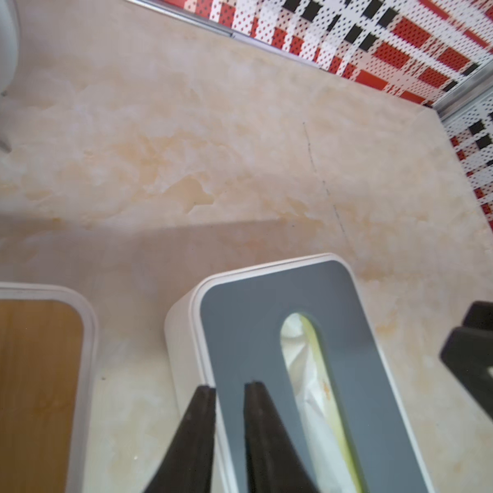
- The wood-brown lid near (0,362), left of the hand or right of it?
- Left.
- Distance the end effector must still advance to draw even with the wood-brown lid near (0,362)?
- 0.010m.
